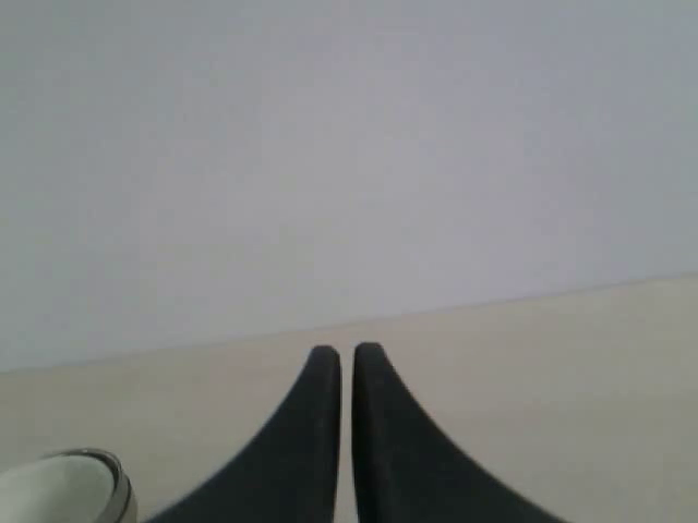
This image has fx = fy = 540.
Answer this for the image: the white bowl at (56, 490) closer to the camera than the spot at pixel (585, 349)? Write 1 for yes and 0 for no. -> 1
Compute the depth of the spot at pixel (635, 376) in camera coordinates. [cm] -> About 49.5 cm.
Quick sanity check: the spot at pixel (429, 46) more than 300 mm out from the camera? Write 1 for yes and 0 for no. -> 1
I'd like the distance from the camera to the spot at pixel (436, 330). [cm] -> About 66.7 cm.
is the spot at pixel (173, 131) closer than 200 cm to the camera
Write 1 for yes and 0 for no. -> 1
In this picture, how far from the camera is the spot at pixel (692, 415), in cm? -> About 43.2 cm.
